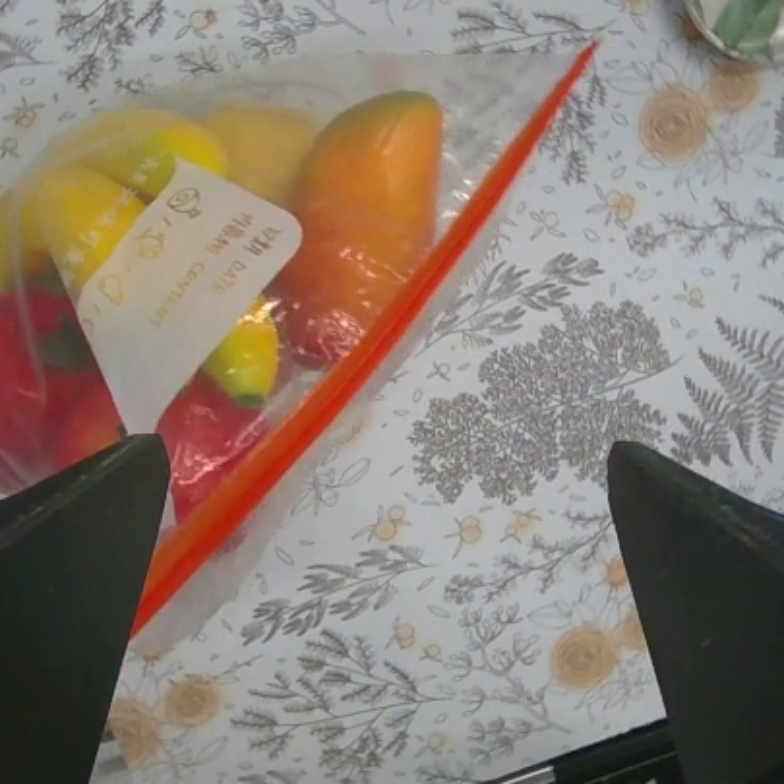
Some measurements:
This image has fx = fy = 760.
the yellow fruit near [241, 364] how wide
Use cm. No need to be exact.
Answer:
Approximately 2 centimetres
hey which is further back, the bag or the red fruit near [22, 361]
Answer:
The red fruit
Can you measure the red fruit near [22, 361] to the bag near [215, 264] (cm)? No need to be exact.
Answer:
Approximately 10 centimetres
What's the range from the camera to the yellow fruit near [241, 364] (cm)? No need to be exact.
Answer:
Approximately 21 centimetres
